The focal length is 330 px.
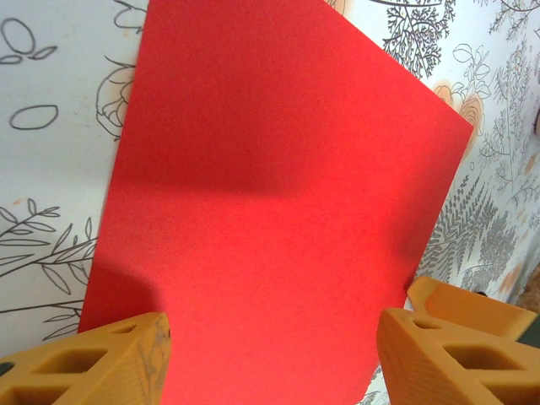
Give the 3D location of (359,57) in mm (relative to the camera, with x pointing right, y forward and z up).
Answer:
(33, 115, 51)

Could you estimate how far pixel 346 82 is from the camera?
0.115 metres

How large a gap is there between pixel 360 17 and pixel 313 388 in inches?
6.98

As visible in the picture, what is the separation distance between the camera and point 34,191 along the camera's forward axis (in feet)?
0.223

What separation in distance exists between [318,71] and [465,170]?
155mm

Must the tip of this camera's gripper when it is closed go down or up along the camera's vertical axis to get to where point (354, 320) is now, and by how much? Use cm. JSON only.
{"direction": "down", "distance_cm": 3.0}

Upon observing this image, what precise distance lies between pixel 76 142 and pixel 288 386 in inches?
5.78

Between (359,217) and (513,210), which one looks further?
(513,210)

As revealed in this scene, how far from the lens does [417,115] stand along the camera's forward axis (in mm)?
152

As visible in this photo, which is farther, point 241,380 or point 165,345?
point 241,380

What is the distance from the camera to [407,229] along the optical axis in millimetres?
186

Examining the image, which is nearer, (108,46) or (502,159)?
(108,46)

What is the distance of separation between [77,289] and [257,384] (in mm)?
96

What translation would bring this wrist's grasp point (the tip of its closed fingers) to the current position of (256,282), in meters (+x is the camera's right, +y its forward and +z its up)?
(-0.006, 0.027, 0.006)

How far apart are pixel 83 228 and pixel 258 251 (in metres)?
0.057

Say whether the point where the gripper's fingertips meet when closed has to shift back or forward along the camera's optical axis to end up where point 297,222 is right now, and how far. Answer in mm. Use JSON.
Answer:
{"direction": "forward", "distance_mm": 30}

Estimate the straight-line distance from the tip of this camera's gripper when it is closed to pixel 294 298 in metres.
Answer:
0.047

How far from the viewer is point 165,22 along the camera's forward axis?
7.3 cm

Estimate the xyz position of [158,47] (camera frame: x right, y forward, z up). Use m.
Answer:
(-0.024, 0.074, 0.035)

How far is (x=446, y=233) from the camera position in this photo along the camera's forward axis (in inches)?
8.94

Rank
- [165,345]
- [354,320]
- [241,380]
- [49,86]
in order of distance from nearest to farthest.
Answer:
[49,86]
[165,345]
[241,380]
[354,320]

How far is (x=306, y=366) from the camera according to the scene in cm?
16.6

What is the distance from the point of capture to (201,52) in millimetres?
80

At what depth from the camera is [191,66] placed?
0.080 m

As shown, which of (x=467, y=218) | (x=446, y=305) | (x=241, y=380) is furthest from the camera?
(x=467, y=218)

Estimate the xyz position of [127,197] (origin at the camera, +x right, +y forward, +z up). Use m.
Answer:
(-0.034, 0.081, 0.001)

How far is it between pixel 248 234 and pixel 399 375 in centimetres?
5.8
